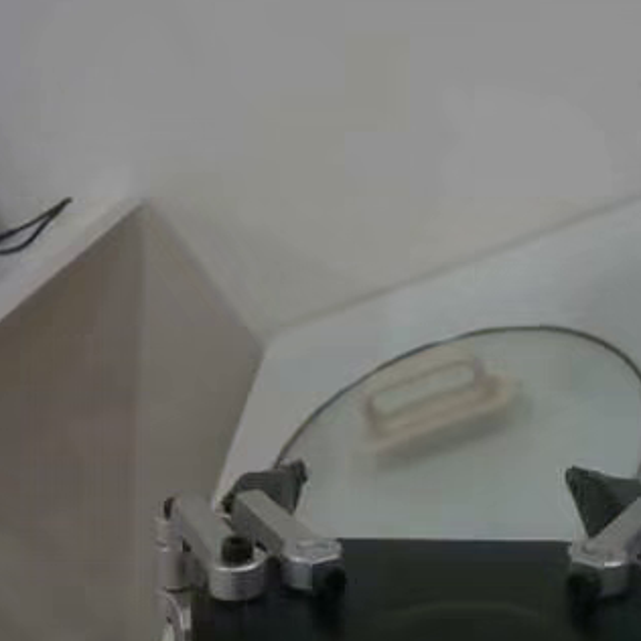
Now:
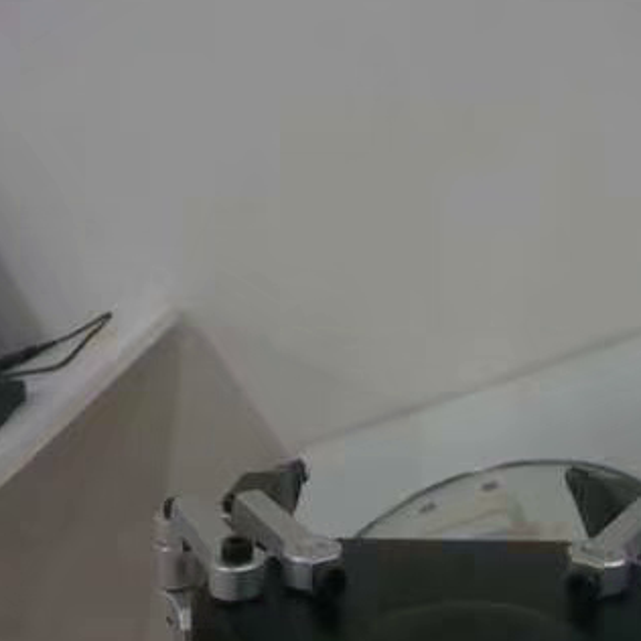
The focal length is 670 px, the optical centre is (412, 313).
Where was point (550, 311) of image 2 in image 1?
[516, 189]
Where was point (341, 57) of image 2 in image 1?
out of view
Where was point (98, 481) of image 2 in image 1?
[71, 372]
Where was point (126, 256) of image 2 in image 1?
[82, 139]
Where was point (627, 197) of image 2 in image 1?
[594, 69]
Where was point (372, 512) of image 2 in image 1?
[341, 383]
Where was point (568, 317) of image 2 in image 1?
[534, 195]
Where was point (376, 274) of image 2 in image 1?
[340, 154]
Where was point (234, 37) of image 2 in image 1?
out of view
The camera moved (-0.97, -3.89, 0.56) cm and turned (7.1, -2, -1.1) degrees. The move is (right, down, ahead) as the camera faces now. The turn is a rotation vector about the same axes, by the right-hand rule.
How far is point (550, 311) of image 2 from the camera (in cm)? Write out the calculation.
Same point in image 1: (516, 189)
Lens distortion: small
Corrected for the turn = (516, 189) rotated by (-7.1, 2, 1.1) degrees = (540, 275)
Disparity in y = 275 − 311 = -36 px
Pixels from centre = 275 − 313 = -38 px
Depth = (focal length × move down − pixels from centre × move ahead) ÷ disparity = (670 × (-3.89) − (-38) × 0.56) ÷ (-36) = (-2606.3 − (-21.28)) ÷ (-36) = -2585.02 ÷ (-36) = 71.8 cm
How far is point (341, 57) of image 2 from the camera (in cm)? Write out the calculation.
Same point in image 1: out of view, so can't triangulate
Depth by eye ≈ 63.8 cm
